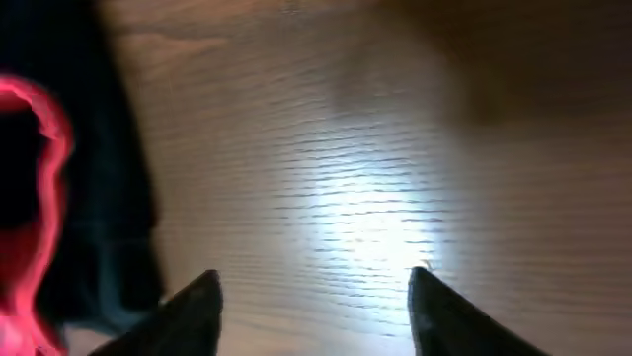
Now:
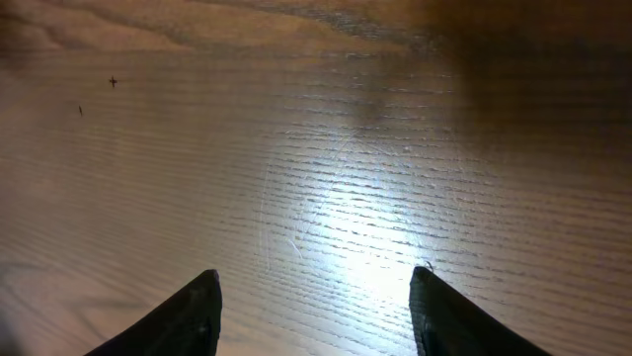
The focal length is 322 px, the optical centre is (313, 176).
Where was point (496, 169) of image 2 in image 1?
[323, 125]
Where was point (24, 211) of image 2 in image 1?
out of view
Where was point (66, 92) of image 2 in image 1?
out of view
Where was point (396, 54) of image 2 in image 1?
[218, 47]
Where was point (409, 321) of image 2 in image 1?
[311, 276]
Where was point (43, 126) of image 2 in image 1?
out of view
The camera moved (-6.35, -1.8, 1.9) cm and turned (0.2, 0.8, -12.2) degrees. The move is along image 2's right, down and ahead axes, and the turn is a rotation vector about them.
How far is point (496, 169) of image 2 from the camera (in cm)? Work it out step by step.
Match in image 1: (323, 125)
Lens distortion: small
Corrected for the turn = (323, 125) rotated by (-0.2, -0.8, 12.2) degrees = (329, 129)
Shift in x = 329 - 496 = -167 px
Pixels from centre = 329 - 313 = 16 px
Depth = (focal length * move right - pixels from centre * move ahead) / shift = (322 * (-6.35) - 16 * 1.9) / (-167) = (-2044.7 - 30.4) / (-167) = -2075.1 / (-167) = 12.4 cm
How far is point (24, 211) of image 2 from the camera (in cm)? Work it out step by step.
Match in image 1: out of view, so can't triangulate
Depth by eye ~ 26.0 cm
